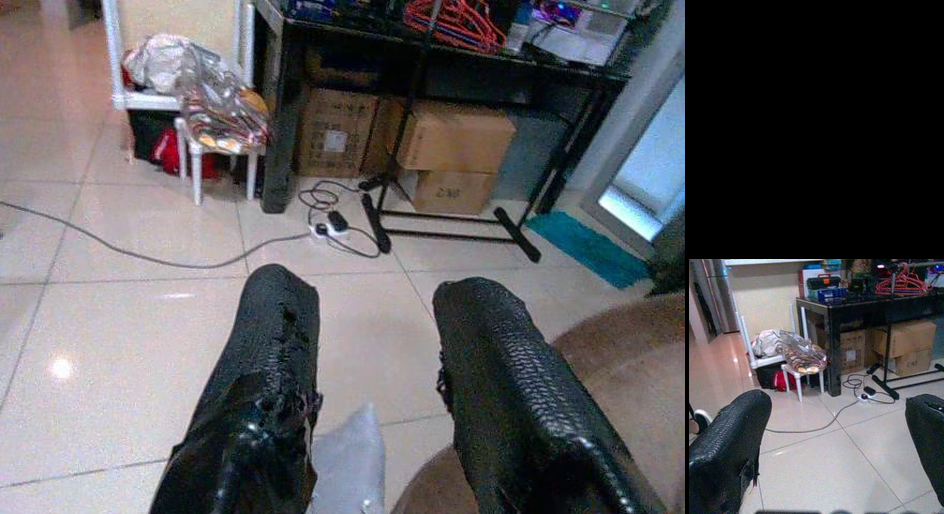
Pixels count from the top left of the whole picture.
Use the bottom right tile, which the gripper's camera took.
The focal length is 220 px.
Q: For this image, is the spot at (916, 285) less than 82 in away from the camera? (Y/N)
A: Y
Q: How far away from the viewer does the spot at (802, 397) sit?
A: 1703 mm
